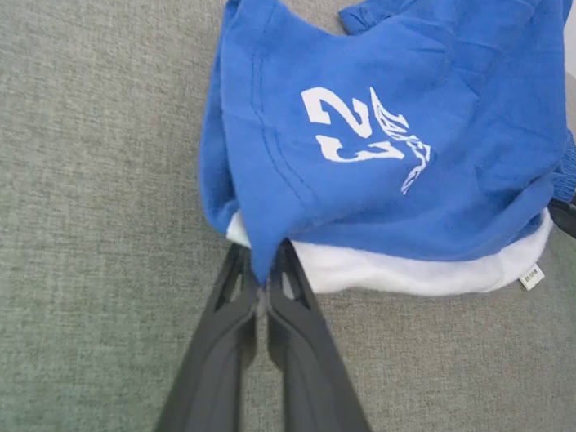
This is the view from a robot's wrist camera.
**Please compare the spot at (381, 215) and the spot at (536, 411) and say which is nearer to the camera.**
The spot at (381, 215).

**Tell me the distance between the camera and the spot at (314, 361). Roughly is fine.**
About 7 centimetres.

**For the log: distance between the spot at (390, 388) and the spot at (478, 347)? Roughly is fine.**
About 6 centimetres.

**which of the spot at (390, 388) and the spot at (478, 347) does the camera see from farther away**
The spot at (478, 347).

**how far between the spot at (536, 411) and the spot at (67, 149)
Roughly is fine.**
About 25 centimetres.

